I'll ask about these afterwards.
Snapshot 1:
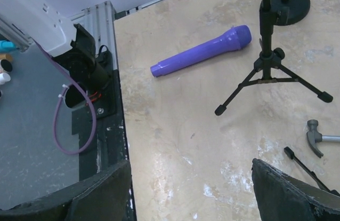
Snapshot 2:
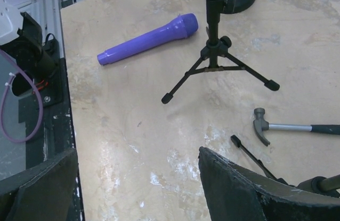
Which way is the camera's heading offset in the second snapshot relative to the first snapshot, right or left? Right
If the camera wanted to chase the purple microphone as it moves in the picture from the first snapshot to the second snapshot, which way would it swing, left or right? Left
